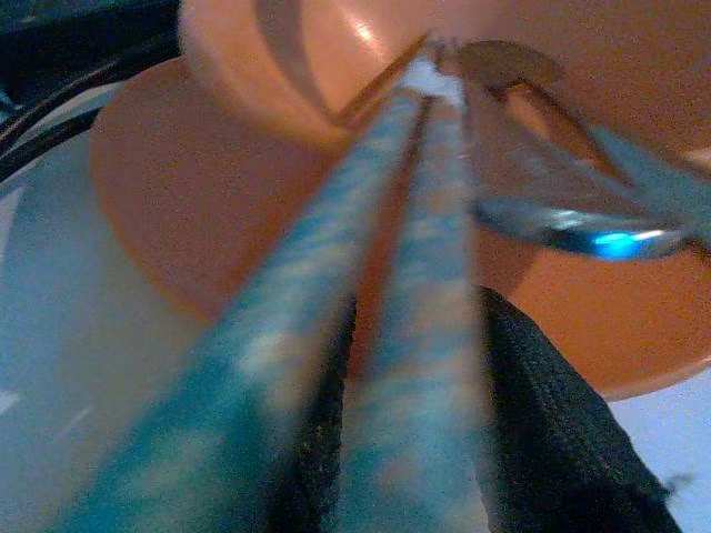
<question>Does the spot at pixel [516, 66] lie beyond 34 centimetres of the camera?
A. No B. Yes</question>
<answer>A</answer>
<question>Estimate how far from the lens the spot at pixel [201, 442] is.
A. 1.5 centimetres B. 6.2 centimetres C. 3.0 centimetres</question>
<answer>B</answer>
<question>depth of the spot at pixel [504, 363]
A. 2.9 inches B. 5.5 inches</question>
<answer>A</answer>
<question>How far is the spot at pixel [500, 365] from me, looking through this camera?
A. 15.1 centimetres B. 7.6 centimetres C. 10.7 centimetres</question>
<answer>B</answer>
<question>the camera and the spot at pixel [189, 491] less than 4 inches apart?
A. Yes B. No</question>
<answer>A</answer>
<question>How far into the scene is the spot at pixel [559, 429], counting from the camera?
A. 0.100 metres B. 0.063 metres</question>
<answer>B</answer>
